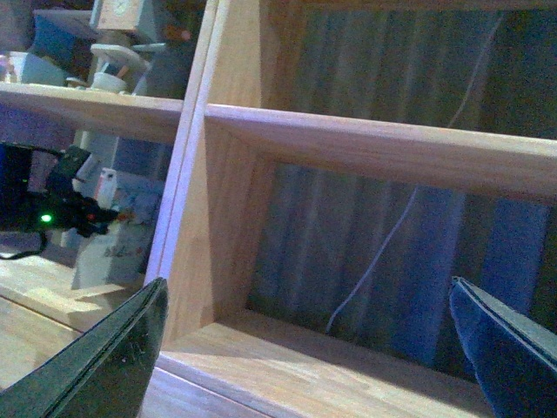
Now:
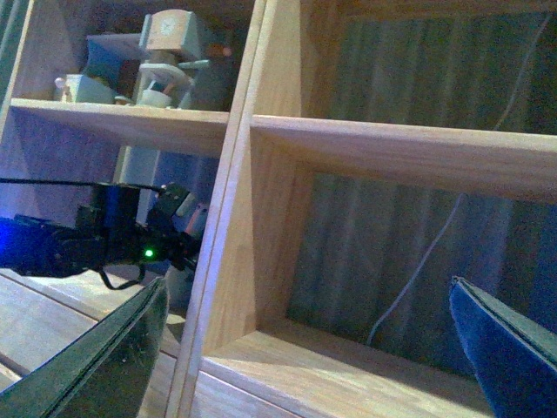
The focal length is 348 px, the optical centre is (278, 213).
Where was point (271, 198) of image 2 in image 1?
[228, 189]
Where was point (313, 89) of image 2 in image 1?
[274, 77]
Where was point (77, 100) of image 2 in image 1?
[23, 81]
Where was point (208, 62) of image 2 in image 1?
[165, 45]
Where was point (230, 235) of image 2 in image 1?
[183, 228]
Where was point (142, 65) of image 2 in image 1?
[93, 46]
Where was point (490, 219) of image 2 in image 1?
[444, 211]
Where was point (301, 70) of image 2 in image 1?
[260, 57]
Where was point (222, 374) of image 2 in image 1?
[175, 369]
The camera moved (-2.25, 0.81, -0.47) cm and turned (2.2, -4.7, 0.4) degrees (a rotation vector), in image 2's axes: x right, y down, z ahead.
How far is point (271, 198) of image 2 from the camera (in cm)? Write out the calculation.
Match in image 1: (228, 189)
Lens distortion: small
With the camera's turn undone = (228, 189) rotated by (-2.2, 4.7, -0.4) degrees = (257, 203)
Parallax in x = 257 − 271 = -14 px
Pixels from centre = 257 − 278 = -21 px
Depth = (focal length × move right − pixels from centre × move ahead) ÷ parallax = (348 × (-2.25) − (-21) × (-0.47)) ÷ (-14) = (-783 − 9.87) ÷ (-14) = -792.87 ÷ (-14) = 56.6 cm
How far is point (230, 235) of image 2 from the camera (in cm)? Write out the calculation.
Match in image 1: (183, 228)
Lens distortion: small
With the camera's turn undone = (183, 228) rotated by (-2.2, 4.7, -0.4) degrees = (213, 242)
Parallax in x = 213 − 230 = -17 px
Pixels from centre = 213 − 278 = -65 px
Depth = (focal length × move right − pixels from centre × move ahead) ÷ parallax = (348 × (-2.25) − (-65) × (-0.47)) ÷ (-17) = (-783 − 30.55) ÷ (-17) = -813.55 ÷ (-17) = 47.9 cm
